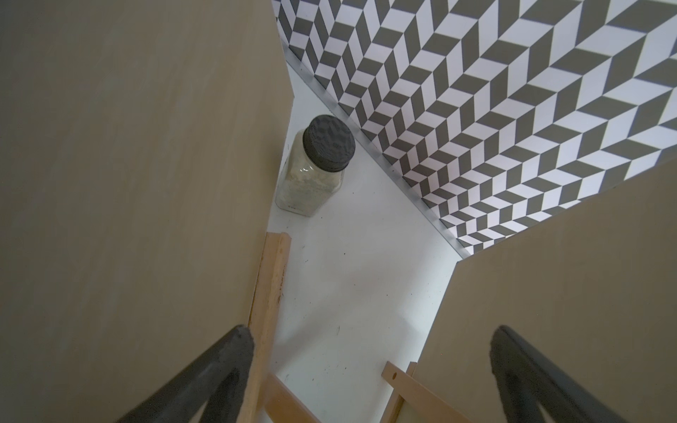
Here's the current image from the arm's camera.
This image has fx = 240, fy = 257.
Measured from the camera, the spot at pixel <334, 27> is 0.320 m away.
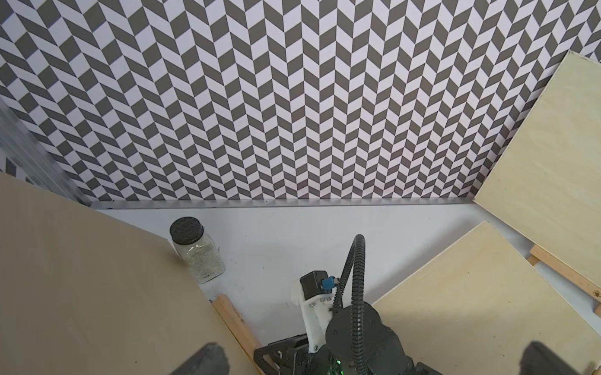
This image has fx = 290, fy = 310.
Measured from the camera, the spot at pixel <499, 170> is 0.548 m away.
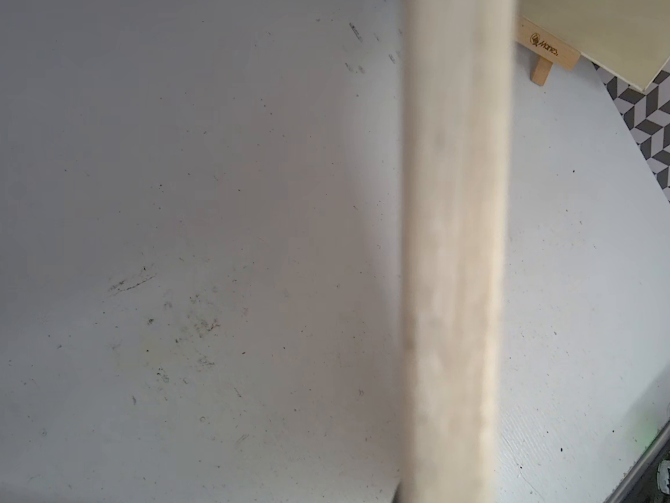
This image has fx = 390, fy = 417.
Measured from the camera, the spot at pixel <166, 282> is 0.350 m away.
